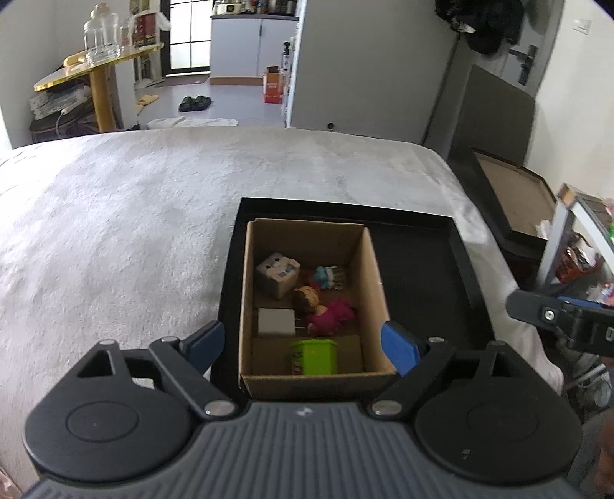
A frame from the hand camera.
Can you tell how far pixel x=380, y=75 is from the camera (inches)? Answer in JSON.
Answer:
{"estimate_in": 52.7}
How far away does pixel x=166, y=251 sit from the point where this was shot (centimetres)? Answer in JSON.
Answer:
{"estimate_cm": 40.4}
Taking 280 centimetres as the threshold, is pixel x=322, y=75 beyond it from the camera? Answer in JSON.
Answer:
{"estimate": false}
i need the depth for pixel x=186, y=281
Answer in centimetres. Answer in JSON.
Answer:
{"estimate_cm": 37.3}
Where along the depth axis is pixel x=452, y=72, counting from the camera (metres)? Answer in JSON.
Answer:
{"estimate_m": 1.241}
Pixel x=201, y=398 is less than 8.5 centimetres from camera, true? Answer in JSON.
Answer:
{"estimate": true}
